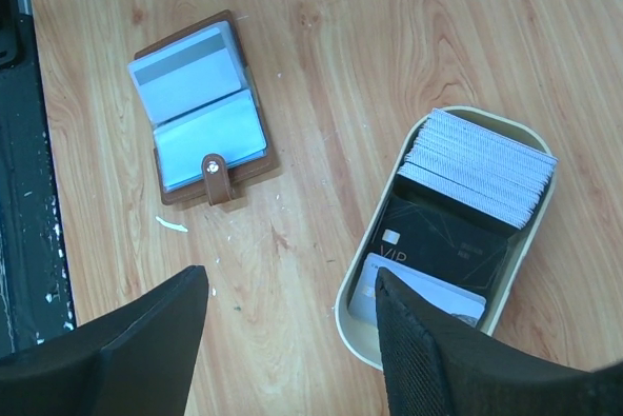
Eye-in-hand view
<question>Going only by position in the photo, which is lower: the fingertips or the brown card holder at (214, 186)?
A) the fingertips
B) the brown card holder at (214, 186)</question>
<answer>A</answer>
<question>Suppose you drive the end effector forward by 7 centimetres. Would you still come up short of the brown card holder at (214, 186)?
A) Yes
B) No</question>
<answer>A</answer>
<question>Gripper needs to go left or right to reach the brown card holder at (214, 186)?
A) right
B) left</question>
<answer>B</answer>
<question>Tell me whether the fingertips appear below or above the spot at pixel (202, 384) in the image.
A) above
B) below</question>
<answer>A</answer>
